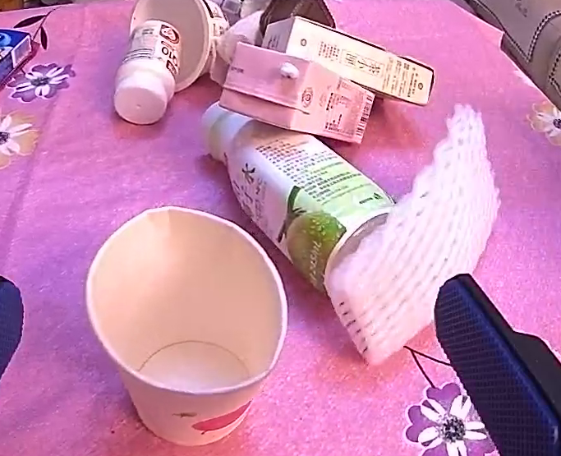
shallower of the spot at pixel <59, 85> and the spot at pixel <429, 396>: the spot at pixel <429, 396>
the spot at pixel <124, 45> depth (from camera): 44.3 centimeters
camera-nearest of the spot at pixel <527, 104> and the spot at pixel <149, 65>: the spot at pixel <149, 65>
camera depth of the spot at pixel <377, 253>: 22.1 centimeters
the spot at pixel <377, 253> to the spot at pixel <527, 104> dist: 30.8 centimeters
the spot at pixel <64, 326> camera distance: 23.7 centimeters
